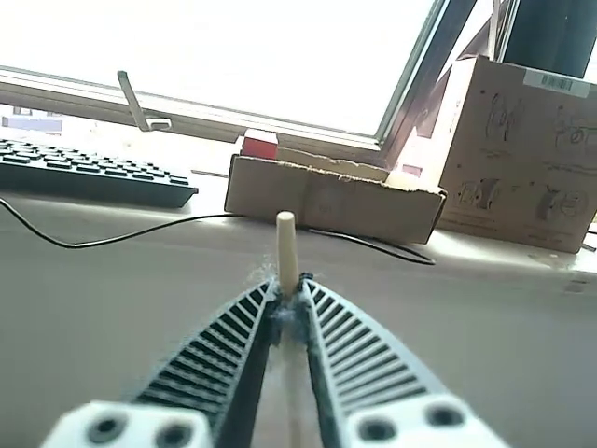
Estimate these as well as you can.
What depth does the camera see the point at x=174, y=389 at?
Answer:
3.5 in.
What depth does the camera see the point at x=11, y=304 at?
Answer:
13.6 in.
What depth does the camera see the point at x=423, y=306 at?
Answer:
16.8 in.
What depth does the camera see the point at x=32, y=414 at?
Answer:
15.0 in.
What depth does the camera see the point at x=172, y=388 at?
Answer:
3.5 in.
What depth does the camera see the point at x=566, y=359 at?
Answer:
19.5 in.
